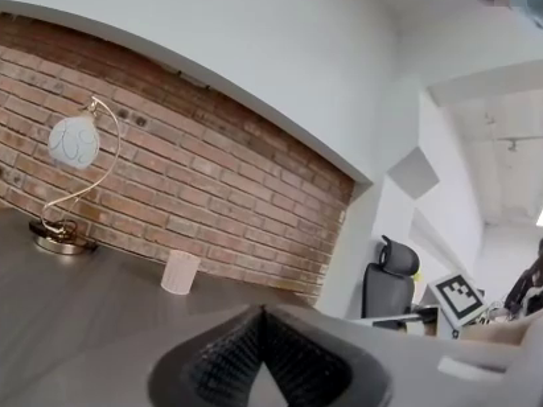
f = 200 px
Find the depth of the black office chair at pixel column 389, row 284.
The black office chair at pixel column 389, row 284 sits 0.784 m from the camera.

